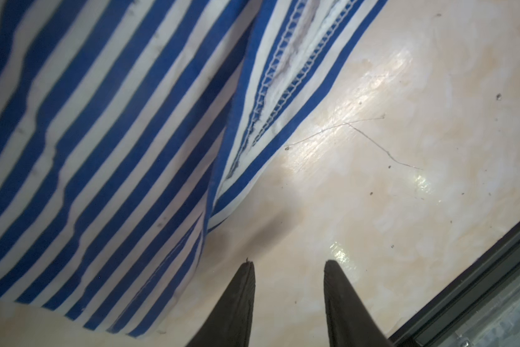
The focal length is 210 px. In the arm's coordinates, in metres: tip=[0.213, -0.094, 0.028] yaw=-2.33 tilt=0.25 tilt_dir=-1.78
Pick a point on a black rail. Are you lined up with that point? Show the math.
Black rail: at (503, 269)
Where the gripper would land: (274, 241)
Gap right in the picture ≈ 0.209 m
Gap up in the picture ≈ -0.072 m
Picture right, in the arm's axes = (cos(yaw), sin(yaw)) = (cos(-2.33), sin(-2.33)) = (-0.688, -0.725)
Picture up, in the arm's axes = (-sin(yaw), cos(yaw)) = (0.725, -0.688)
Move = gap right × picture right + gap up × picture up = 0.209 × (-0.688, -0.725) + (-0.072) × (0.725, -0.688) = (-0.196, -0.102) m
New position = tip + move = (0.213, -0.094) + (-0.196, -0.102) = (0.017, -0.196) m
Length of the move = √((-0.196)² + (-0.102)²) = 0.221 m
Lined up (within 0.02 m)? 0.221 ≥ 0.02, so no
